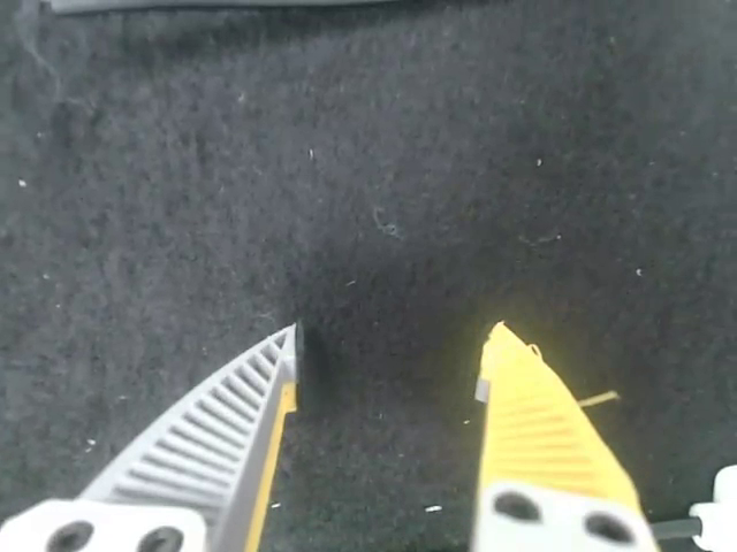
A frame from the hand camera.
1. How much more distant from the viewpoint is the surface at <431, 308> than the surface at <527, 484>? (in centimeters) No need to be exact.
about 5 cm
2. Where along the depth axis is the surface at <195, 120>, counting from the camera? (in centimeters) No need to be exact.
about 11 cm
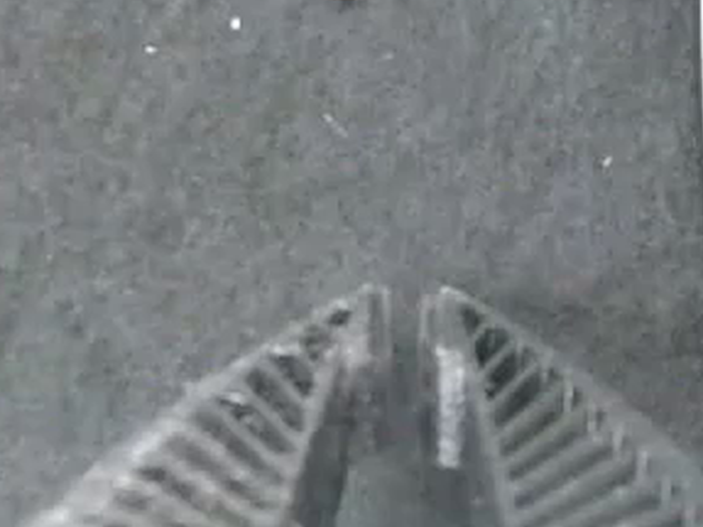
3. Where along the depth axis is the surface at <464, 241>, counting from the camera? (in centimeters) No need to be exact.
about 14 cm
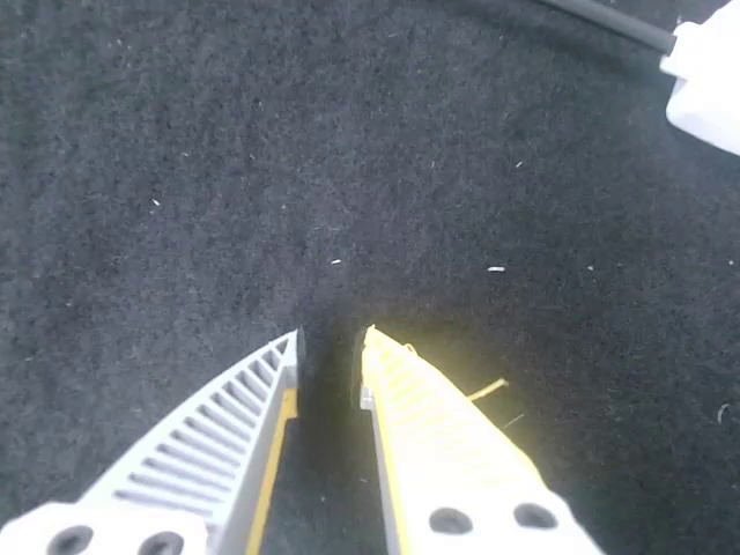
4. Where along the depth axis is the surface at <110, 131>, counting from the camera? (in centimeters) No need to be exact.
about 13 cm
